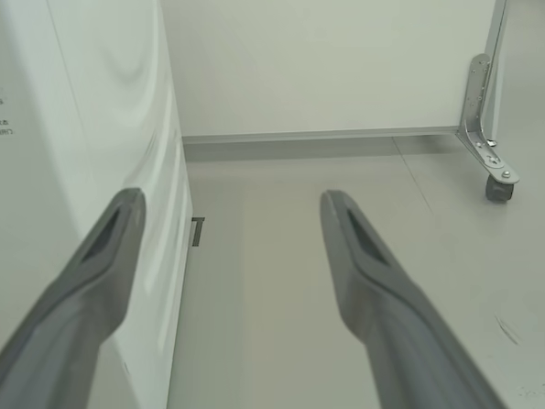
Is point (325, 353) nearer to the point the photo was taken from than point (433, 70)?
Yes
depth of point (173, 196)
Tell me briefly.
64.3 cm.
Point (92, 327) is how far from the camera? Tell me briefly.
It's roughly 7.3 cm from the lens.
From the camera, how far is the wheeled white partition @ (495, 180)? Tell me briefly.
Looks like 86.7 cm.
What distance separates point (284, 172) from the camera? Tell me briefly.
About 98.1 cm from the camera.
how far away is point (533, 283) from the camera in this shot
Tell me briefly.
Estimated at 73.1 cm.
